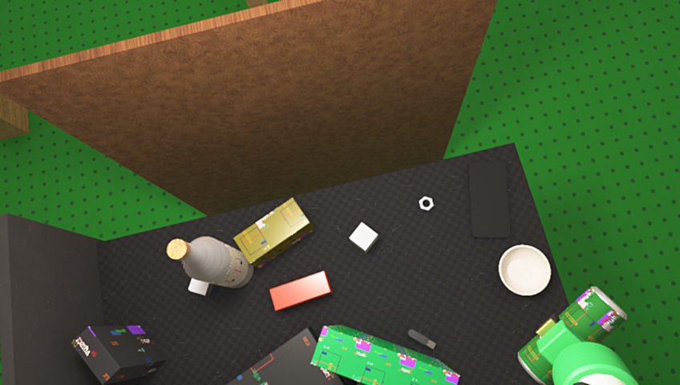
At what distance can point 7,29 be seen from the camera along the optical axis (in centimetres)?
230.8

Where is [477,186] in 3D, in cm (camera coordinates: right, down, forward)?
(28.2, -1.2, 102.8)

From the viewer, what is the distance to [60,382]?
0.86m

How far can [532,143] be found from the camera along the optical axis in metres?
1.95

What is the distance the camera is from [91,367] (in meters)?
0.83

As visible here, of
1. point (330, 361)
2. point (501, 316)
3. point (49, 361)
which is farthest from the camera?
point (501, 316)

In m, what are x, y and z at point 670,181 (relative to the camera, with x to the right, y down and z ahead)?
(1.231, -0.040, 1.864)

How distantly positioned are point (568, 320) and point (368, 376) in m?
0.27

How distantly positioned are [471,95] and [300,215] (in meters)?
1.28

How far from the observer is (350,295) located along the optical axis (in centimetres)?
100.4

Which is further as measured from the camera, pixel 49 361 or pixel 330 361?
pixel 49 361

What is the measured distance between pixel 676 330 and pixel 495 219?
1.20m

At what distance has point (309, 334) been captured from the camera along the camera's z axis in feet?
3.08

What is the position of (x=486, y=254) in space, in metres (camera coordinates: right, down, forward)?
(0.292, 0.124, 1.000)

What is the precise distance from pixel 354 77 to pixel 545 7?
134.3cm

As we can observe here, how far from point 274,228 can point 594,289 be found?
0.57 m

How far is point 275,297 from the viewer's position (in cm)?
97.9

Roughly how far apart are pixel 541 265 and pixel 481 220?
0.14 m

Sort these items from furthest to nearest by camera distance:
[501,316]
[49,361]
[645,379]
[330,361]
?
[645,379] > [501,316] > [49,361] > [330,361]

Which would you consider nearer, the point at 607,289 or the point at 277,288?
the point at 277,288

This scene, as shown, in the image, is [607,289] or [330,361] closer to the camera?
[330,361]

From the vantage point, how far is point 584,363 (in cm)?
46.5

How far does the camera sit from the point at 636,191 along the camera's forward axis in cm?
186.6
